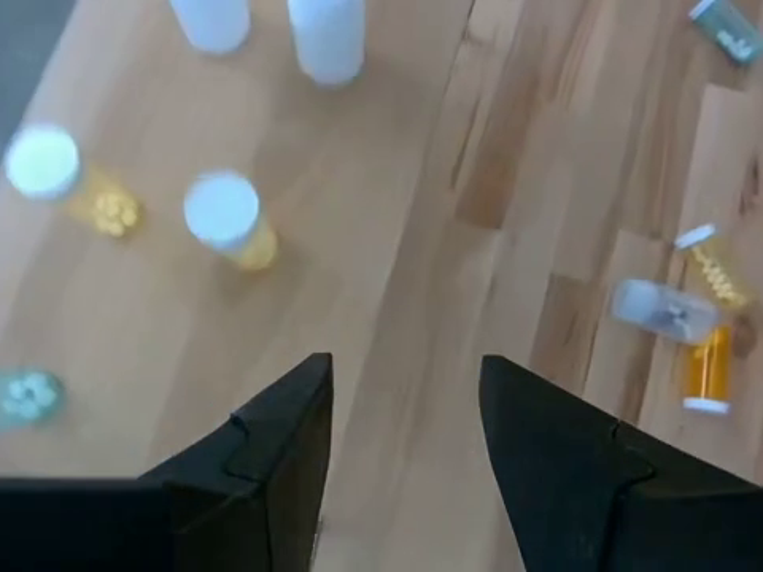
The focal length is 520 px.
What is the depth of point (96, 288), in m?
0.238
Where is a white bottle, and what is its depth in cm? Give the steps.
Location: (339, 32)
Edges: (294, 43), (364, 43)
Apparent size = 364 - 294 = 70 px
Physical size: about 3.2 cm
Distance = focal length * physical size / apparent size = 520 * 3.2 / 70 = 23.8 cm
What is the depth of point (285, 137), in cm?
25.3
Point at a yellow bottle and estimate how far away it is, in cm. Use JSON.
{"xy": [50, 175], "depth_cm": 18.3}
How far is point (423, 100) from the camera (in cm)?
25.8
